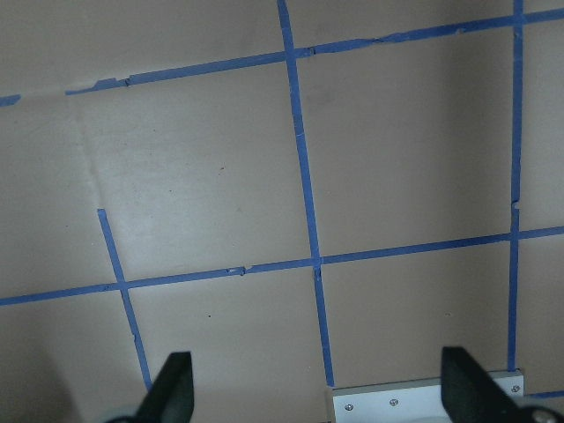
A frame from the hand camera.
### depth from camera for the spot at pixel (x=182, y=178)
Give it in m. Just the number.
0.479

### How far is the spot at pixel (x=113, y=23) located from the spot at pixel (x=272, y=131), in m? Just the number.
0.202

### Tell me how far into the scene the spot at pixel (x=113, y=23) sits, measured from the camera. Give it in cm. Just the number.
43.1

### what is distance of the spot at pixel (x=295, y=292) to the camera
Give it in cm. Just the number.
52.0

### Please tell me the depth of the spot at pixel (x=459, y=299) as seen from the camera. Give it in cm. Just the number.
51.8

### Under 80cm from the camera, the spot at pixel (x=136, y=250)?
yes

